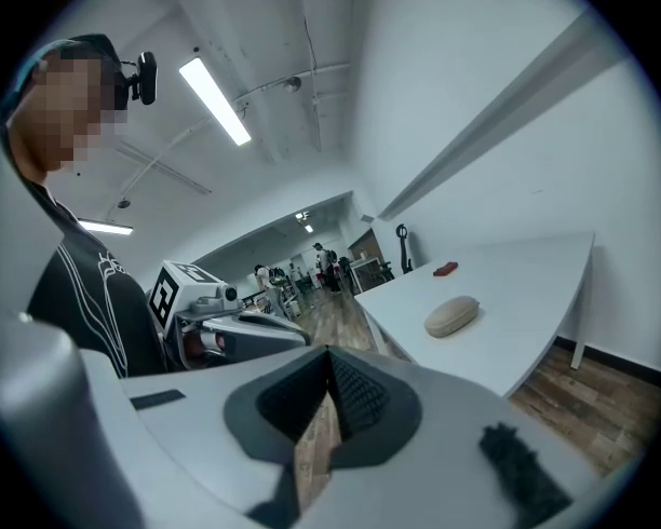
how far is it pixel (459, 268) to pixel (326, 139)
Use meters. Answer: 2.870 meters
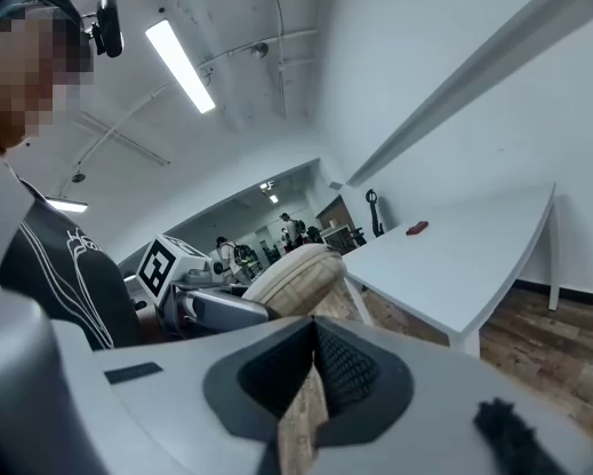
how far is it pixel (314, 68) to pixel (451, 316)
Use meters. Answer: 2.797 meters
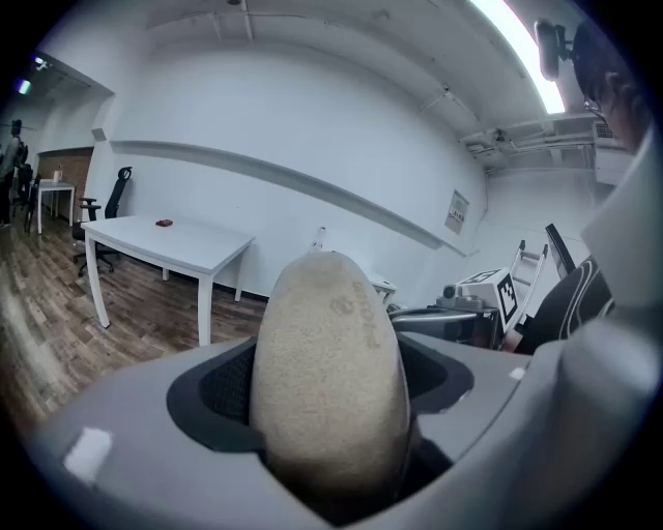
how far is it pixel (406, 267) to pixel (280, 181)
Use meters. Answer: 1.815 meters
